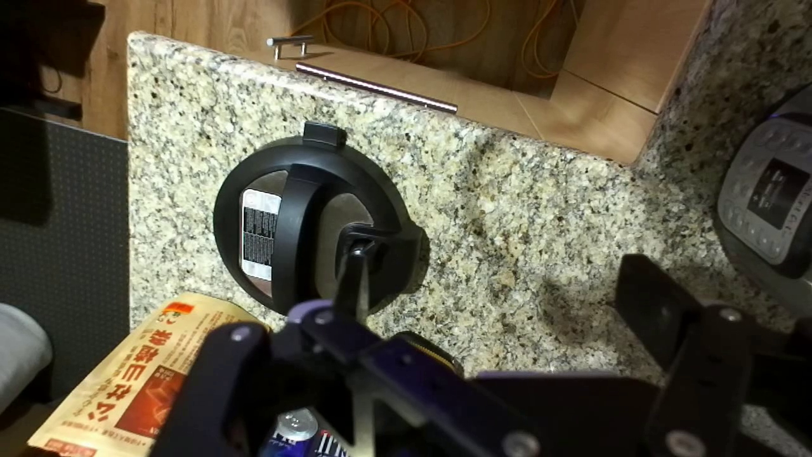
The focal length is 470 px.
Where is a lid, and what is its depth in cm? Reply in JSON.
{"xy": [301, 222], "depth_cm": 45.6}
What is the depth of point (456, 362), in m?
0.61
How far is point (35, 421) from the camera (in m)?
1.98
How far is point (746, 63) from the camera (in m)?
0.43
